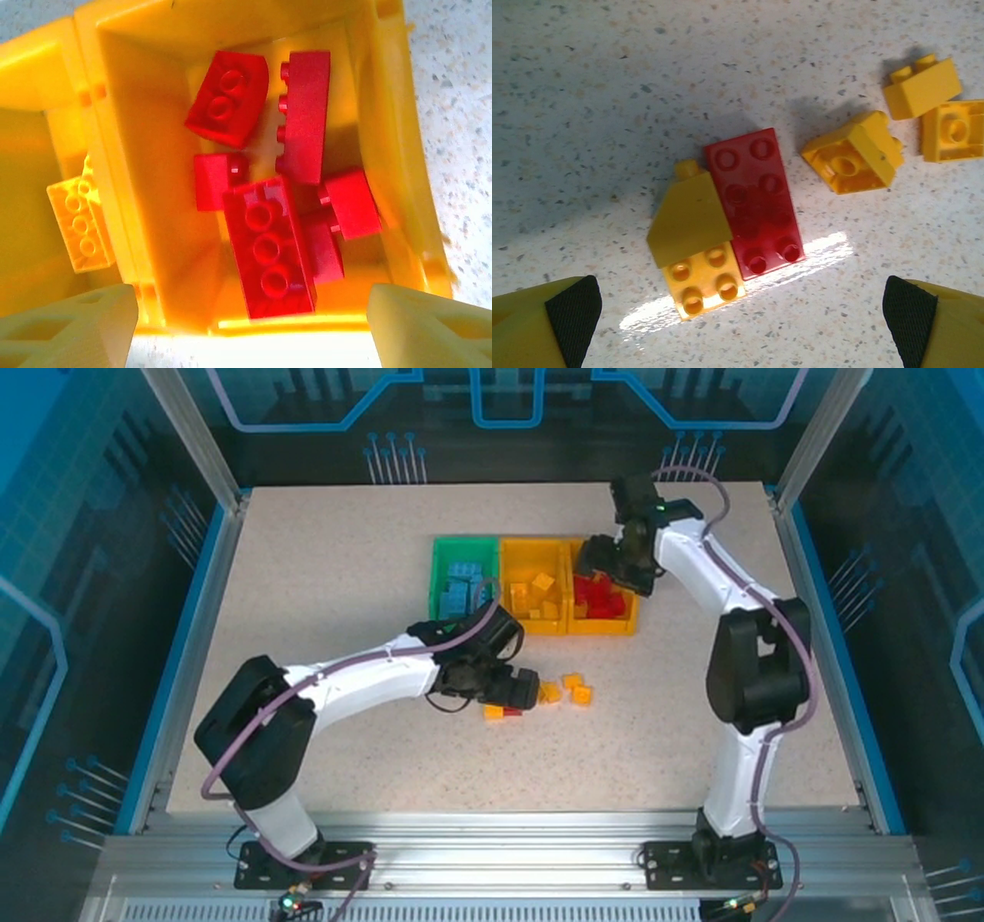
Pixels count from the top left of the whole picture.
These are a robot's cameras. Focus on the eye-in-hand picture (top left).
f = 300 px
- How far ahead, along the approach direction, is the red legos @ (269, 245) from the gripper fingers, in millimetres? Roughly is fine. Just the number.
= 47
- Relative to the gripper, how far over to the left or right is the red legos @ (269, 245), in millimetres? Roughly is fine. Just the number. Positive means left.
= -9
